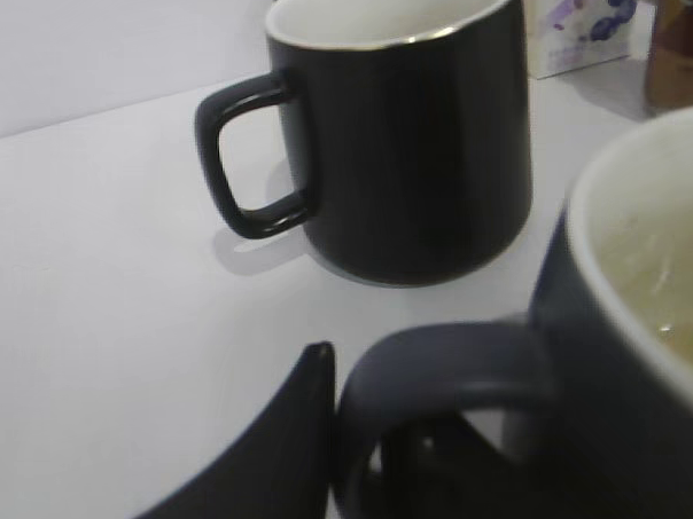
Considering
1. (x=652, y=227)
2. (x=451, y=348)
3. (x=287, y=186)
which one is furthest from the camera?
(x=287, y=186)

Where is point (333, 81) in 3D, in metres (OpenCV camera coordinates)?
(-0.004, -0.050, 0.156)

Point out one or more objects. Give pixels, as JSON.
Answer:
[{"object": "cup", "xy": [620, 358]}]

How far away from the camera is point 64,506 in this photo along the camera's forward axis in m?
0.156

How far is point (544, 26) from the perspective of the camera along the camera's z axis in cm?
28.5

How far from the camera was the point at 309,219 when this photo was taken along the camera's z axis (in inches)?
7.90

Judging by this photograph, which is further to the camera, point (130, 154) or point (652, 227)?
point (130, 154)

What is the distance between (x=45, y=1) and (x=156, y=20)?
60mm

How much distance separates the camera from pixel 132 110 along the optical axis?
14.05 inches

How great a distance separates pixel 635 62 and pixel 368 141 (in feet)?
0.695

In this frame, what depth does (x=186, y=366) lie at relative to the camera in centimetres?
18.6

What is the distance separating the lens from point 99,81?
1.156 ft

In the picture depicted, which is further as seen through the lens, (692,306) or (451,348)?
(692,306)

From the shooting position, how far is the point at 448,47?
149 millimetres

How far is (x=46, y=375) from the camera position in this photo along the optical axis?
0.637ft

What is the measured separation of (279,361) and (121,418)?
0.165 ft

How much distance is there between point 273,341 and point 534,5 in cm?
21.8

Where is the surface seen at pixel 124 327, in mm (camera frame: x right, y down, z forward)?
(-80, 24, 206)
